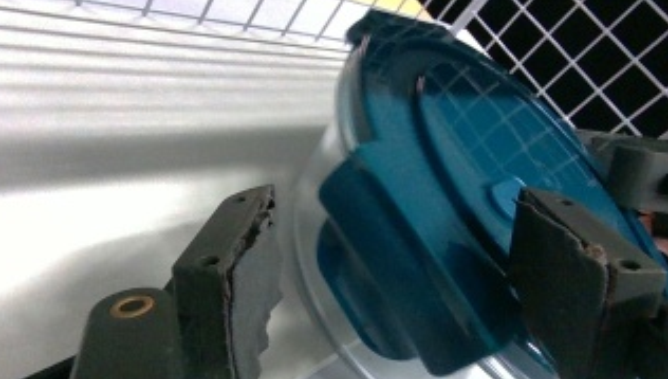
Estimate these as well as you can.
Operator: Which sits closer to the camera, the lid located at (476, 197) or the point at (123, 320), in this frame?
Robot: the point at (123, 320)
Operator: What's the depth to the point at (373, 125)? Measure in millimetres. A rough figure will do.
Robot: 117 mm
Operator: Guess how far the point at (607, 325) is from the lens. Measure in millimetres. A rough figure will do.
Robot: 71 mm
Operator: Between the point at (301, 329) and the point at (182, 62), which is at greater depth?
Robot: the point at (182, 62)
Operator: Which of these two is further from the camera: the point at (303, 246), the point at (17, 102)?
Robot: the point at (303, 246)
